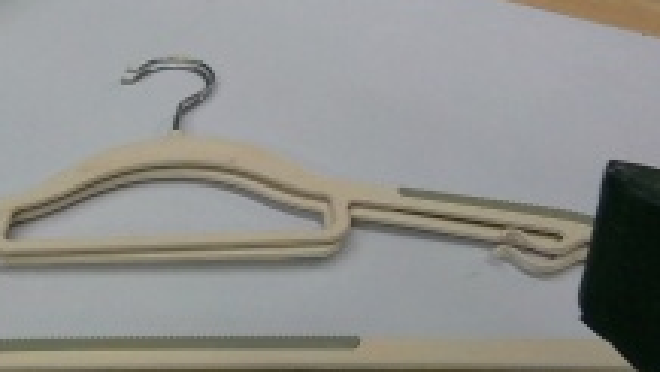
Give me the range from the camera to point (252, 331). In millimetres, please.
250 millimetres.

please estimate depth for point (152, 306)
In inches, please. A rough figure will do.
10 inches.

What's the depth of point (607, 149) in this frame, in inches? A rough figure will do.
13 inches.

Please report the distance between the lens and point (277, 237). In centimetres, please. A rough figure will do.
27 centimetres.

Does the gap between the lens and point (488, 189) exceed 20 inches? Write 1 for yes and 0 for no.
0

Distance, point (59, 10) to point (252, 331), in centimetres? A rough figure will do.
30 centimetres.

